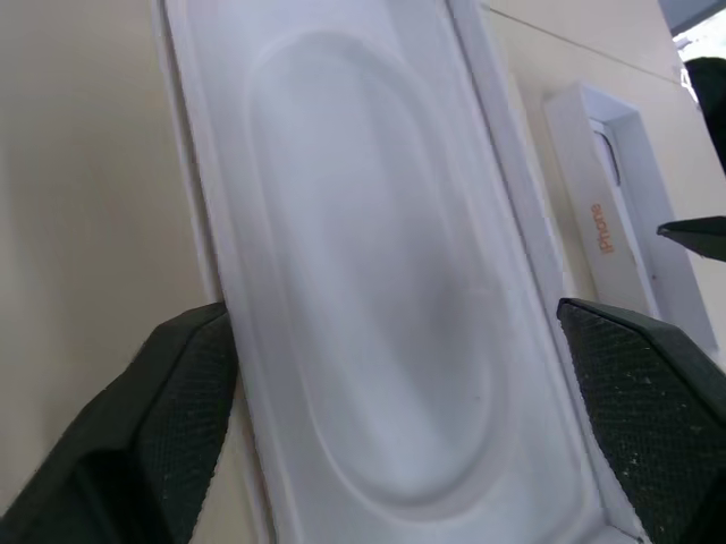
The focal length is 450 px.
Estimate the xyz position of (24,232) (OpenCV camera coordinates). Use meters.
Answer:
(-0.081, -0.010, 0.105)

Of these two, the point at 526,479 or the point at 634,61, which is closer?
the point at 526,479

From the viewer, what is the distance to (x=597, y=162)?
0.903 feet

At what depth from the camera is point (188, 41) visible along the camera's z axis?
0.107 metres

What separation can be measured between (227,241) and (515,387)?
93mm

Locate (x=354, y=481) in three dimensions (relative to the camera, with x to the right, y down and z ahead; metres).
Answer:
(-0.002, 0.046, 0.099)

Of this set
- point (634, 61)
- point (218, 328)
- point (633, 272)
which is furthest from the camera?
point (634, 61)

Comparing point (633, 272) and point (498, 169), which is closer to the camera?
point (498, 169)

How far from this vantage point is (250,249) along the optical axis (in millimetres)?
98

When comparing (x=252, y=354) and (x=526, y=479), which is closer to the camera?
(x=252, y=354)

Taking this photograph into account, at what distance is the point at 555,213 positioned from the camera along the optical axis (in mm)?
266

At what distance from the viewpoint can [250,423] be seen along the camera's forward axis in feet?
0.293

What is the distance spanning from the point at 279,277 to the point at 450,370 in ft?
0.191

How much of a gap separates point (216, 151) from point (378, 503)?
0.088 meters

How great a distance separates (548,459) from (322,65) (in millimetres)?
136

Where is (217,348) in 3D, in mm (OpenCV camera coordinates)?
(-26, 13, 81)

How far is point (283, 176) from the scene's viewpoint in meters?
0.115

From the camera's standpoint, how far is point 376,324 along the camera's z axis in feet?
0.393

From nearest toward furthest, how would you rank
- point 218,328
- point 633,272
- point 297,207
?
point 218,328 → point 297,207 → point 633,272

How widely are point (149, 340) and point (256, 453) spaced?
34 millimetres

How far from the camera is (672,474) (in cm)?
6.5

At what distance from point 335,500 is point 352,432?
16mm

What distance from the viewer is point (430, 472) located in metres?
0.113
